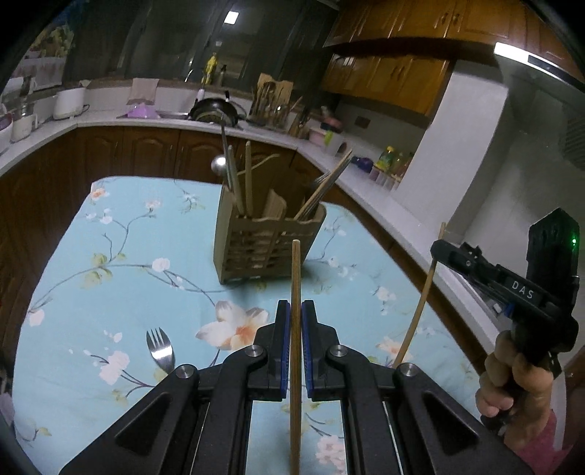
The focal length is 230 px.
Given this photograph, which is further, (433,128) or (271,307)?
(433,128)

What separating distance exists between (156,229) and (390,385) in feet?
1.39

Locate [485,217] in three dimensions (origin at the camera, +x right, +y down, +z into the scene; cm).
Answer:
(92.2, -16.0, 80.6)

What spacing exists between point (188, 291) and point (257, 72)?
188.0cm

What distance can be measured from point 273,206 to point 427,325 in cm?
39.8

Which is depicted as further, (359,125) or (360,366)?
(359,125)

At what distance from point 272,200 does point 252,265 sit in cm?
10.0

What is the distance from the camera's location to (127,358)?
17.8 centimetres

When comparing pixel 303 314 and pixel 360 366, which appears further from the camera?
pixel 303 314

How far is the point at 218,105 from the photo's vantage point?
1079 mm

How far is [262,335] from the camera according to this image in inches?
3.66

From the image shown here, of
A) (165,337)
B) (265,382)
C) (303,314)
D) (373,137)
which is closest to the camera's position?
(265,382)

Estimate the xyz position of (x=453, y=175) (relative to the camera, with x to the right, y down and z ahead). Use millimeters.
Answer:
(662, -314, 742)

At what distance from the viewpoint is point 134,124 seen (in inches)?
32.64

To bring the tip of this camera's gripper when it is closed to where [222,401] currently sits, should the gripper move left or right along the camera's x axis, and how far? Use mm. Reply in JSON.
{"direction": "left", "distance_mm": 21}

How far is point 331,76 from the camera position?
1430 mm

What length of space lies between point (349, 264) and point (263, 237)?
0.25 metres

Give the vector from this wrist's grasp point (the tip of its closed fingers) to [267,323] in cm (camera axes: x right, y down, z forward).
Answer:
(-4.0, 6.6, 17.0)

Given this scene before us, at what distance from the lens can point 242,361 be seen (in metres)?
0.07

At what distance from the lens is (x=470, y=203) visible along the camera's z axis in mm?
757

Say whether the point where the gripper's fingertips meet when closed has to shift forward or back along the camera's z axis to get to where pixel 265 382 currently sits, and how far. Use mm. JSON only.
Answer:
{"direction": "back", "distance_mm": 63}

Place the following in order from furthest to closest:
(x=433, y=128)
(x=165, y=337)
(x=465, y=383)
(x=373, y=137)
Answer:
1. (x=373, y=137)
2. (x=433, y=128)
3. (x=465, y=383)
4. (x=165, y=337)

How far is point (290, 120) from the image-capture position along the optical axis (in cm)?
160.2

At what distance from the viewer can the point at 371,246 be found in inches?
23.99

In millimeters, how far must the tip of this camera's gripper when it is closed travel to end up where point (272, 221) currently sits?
183

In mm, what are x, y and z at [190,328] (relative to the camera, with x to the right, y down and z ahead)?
(-131, 97, 248)

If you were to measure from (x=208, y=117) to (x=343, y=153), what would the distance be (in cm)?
113.1
